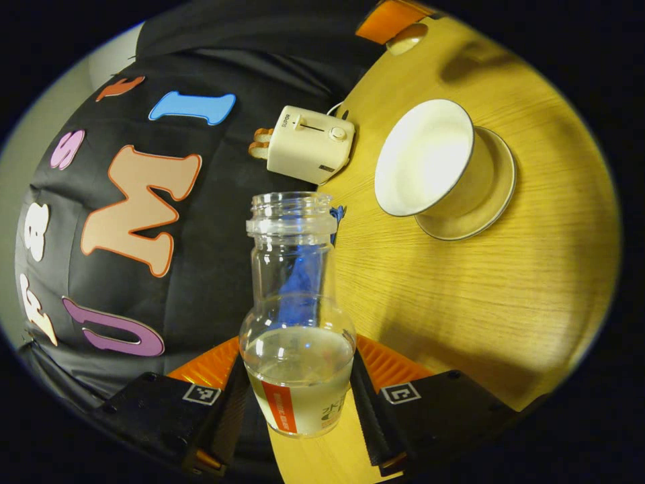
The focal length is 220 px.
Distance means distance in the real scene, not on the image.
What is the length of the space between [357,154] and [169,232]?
1.526 ft

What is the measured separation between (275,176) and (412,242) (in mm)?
445

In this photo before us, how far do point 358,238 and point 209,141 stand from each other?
485 mm

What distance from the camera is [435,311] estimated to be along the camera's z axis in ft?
0.429

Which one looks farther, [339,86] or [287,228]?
[339,86]

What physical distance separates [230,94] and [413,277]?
2.237 feet

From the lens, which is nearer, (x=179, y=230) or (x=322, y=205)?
(x=322, y=205)

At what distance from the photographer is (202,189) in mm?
458

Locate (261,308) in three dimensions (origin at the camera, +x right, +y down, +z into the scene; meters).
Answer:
(-0.028, 0.036, 0.093)

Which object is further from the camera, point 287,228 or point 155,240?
point 155,240

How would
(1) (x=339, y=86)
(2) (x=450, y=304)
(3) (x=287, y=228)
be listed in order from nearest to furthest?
(3) (x=287, y=228), (2) (x=450, y=304), (1) (x=339, y=86)

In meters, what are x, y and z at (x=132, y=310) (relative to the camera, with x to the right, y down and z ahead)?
(-0.491, 0.204, 0.367)

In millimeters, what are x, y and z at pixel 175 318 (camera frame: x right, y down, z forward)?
(-371, 225, 424)

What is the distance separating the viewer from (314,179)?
484 mm

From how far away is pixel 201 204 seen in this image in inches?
18.07

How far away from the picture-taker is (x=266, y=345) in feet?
0.287

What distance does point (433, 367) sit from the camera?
0.108 meters

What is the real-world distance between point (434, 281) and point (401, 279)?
0.039m

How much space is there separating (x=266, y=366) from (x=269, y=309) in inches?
1.30

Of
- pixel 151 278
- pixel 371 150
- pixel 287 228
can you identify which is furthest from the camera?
pixel 151 278

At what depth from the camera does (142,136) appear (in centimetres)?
37.4

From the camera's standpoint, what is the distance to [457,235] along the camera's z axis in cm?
11.8

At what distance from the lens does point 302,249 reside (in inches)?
3.50
